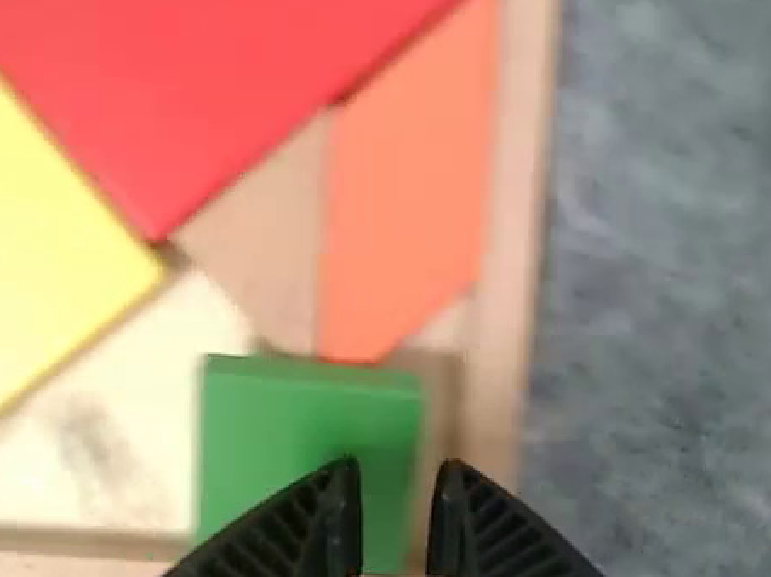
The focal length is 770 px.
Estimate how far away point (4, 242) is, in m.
0.129
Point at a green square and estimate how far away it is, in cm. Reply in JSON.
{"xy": [300, 448], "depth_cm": 13.2}
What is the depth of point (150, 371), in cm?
13.8
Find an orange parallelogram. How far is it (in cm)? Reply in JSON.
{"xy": [407, 228], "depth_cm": 13.7}
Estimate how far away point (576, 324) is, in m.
0.149
